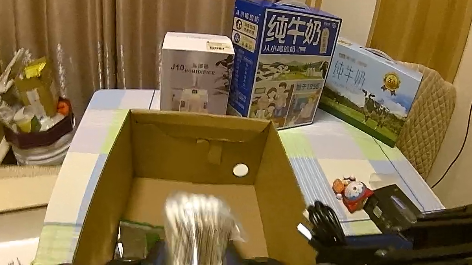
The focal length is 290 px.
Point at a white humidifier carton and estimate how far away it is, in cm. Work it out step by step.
Location: (196, 72)
Endpoints: (159, 70), (230, 76)
Apparent span = √((230 - 159)² + (76 - 70)²) = 71 px
Actual span ≈ 13.4 cm
Distance = focal length × actual span / apparent span = 290 × 13.4 / 71 = 54.7 cm
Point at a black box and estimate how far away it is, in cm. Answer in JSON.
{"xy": [391, 205], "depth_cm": 42.4}
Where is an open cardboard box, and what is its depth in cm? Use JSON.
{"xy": [192, 147], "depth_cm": 44.5}
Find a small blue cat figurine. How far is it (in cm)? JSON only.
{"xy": [352, 193], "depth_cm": 45.9}
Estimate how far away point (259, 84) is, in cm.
54.3
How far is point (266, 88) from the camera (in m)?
0.557
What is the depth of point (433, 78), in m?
0.728
